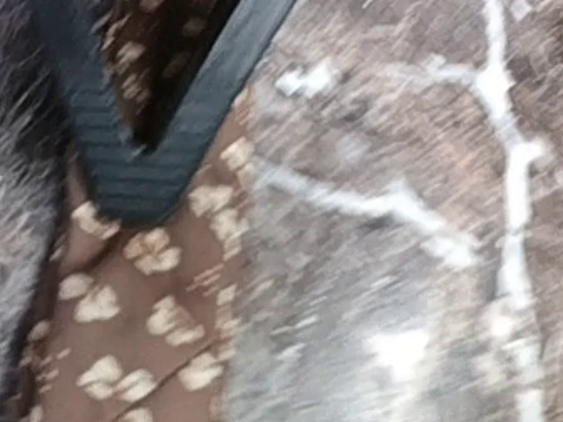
> Does the camera see point (2, 416) at a greater distance than point (542, 52)?
no
> Estimate, in the real 3D scene, the distance from point (203, 12) to point (382, 4). [meters]
0.071 m
> I'd like the distance from the camera to point (203, 12). [meters]
0.152 m
> What distance separates point (382, 4) from the camera? [meters]
0.191 m
